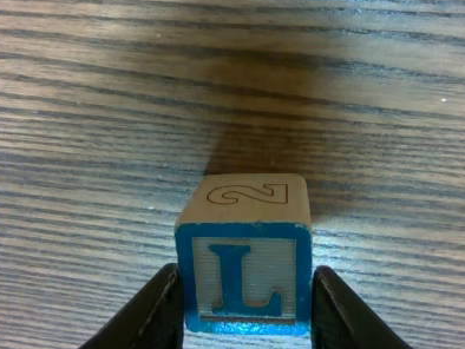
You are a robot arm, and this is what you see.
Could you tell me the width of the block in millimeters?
roughly 29mm
